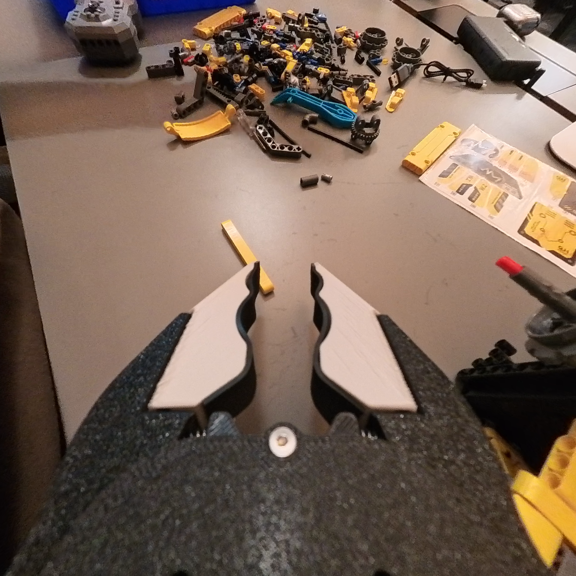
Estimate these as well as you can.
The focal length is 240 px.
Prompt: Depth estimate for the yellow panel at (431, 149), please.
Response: That's 25 cm.

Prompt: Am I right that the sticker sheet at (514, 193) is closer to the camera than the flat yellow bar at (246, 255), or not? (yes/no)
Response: no

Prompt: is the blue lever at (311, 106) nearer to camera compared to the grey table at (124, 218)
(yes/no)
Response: no

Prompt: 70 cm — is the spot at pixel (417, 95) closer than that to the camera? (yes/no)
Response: yes

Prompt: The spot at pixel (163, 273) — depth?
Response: 18 cm, roughly.

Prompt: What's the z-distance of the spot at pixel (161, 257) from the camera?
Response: Approximately 19 cm.

